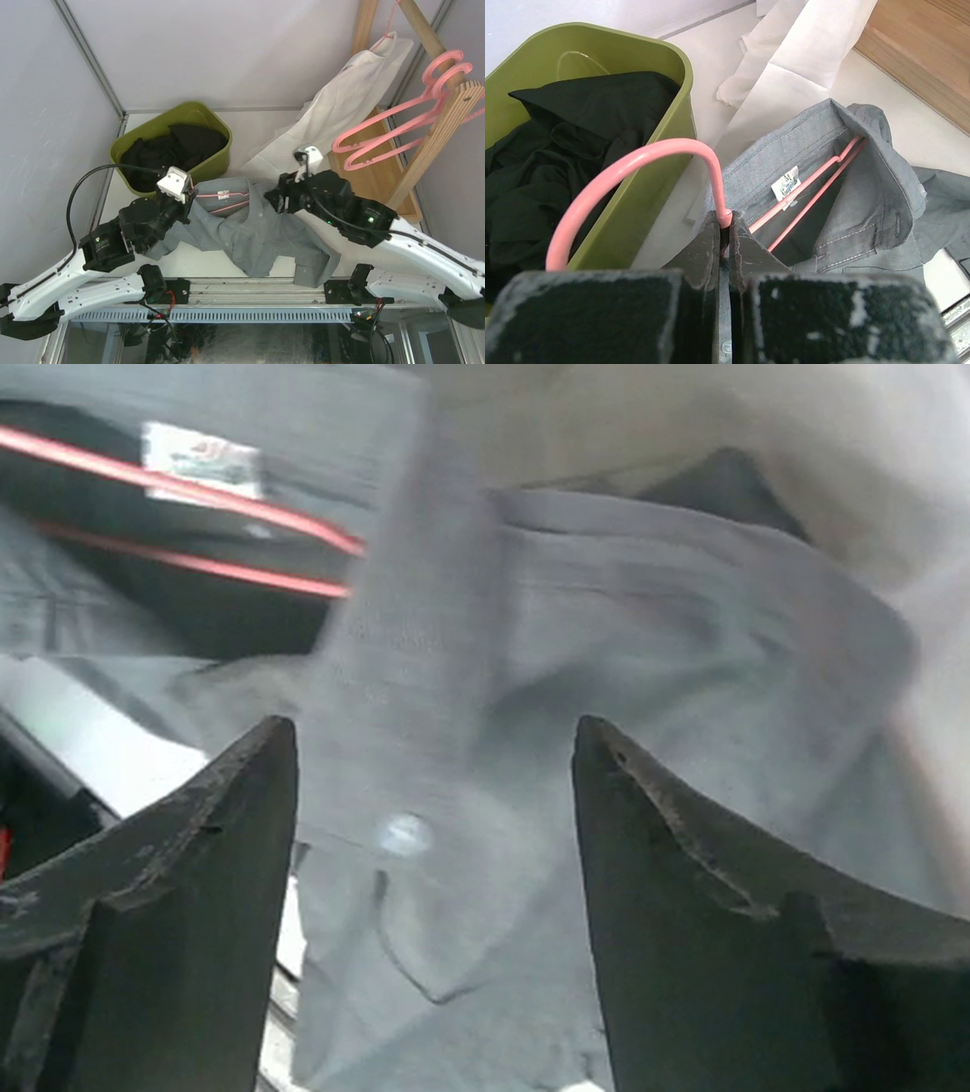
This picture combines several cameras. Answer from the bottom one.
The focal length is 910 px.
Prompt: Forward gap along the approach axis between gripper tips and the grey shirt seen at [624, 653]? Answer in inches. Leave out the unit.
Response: 2.4

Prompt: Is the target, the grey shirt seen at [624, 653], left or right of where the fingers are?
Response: right

